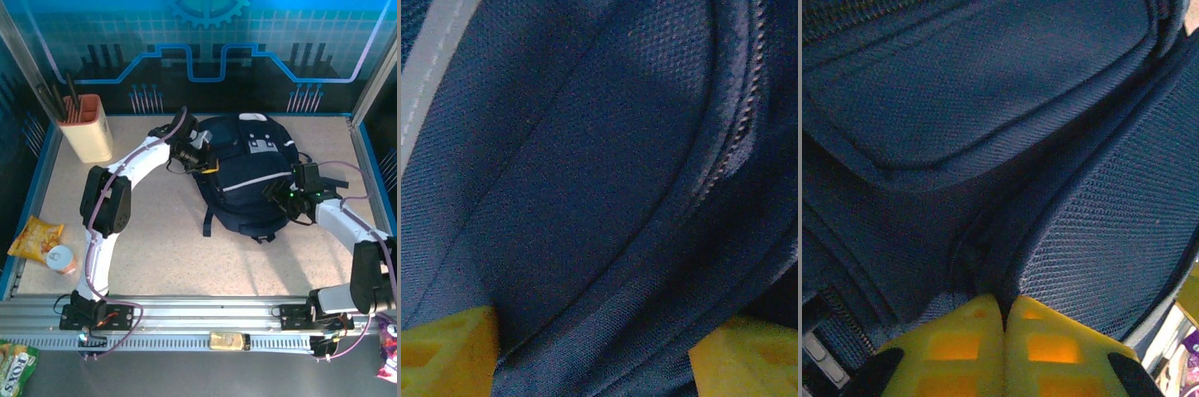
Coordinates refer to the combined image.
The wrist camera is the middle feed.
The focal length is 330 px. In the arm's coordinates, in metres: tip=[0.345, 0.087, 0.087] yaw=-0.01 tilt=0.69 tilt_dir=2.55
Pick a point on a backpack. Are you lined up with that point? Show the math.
Backpack: at (570, 165)
Spot straight below the gripper: (592, 322)
Gap right in the image: about 0.003 m
Gap up in the image: about 0.045 m
Image right, in the arm's axes = (cos(yaw), sin(yaw)) = (cos(-0.01), sin(-0.01)) = (1.000, -0.010)
Image up, in the arm's axes = (-sin(yaw), cos(yaw)) = (0.010, 1.000)
Move = gap right * image right + gap up * image up = 0.003 * (1.000, -0.010) + 0.045 * (0.010, 1.000) = (0.003, 0.045) m
New position = tip + move = (0.345, 0.087) + (0.003, 0.045) = (0.348, 0.132) m
Distance to move = sqrt(0.003^2 + 0.045^2) = 0.045 m
Lined up (within 0.02 m)? 0.045 >= 0.02, so no
